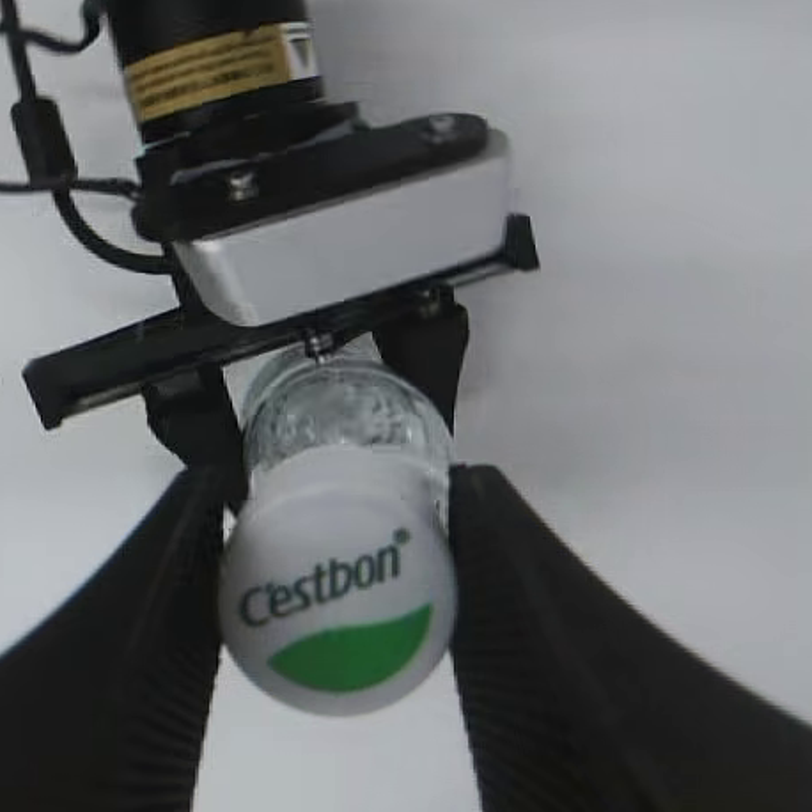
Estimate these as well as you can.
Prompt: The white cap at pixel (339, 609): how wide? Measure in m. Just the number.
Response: 0.028

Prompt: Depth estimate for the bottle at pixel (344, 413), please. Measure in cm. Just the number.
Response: 22.8

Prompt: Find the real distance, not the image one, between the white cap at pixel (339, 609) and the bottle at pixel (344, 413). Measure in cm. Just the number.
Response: 12.7

